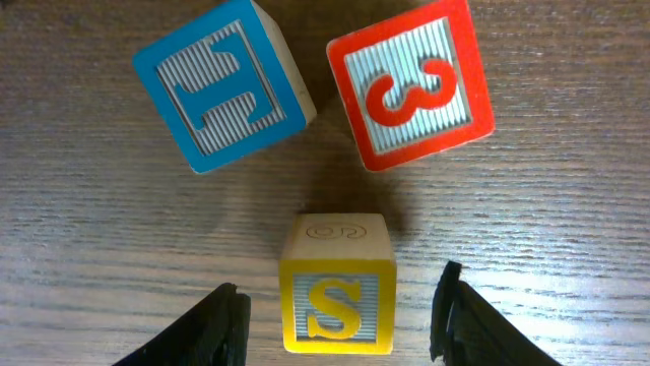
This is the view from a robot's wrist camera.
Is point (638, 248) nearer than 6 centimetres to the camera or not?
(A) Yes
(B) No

B

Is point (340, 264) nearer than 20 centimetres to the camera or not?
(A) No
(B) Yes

B

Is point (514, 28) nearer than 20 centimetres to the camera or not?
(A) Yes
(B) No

A

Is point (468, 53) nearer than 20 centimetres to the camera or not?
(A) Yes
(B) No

A

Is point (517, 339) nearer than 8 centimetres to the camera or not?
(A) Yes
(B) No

A

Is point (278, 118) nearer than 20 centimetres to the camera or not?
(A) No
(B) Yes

B

